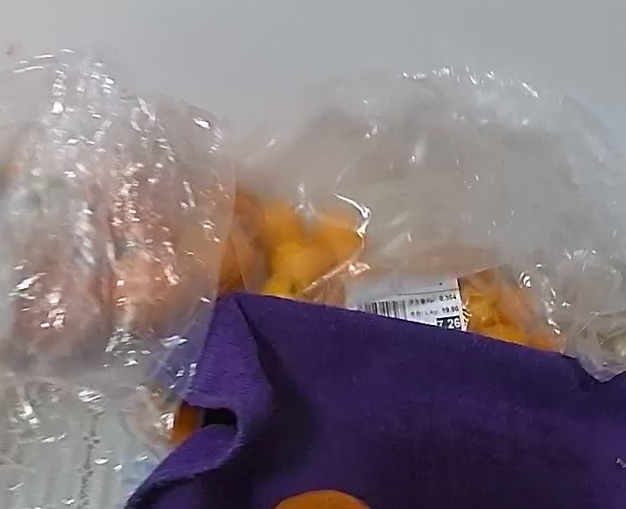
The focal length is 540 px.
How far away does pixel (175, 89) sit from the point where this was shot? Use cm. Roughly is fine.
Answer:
29
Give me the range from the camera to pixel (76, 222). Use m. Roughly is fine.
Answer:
0.21
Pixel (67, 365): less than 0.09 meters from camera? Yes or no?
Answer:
No.
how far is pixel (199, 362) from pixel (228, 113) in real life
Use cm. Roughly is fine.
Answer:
16
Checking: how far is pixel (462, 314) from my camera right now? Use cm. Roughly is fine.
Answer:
25
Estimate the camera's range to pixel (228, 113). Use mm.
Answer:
294
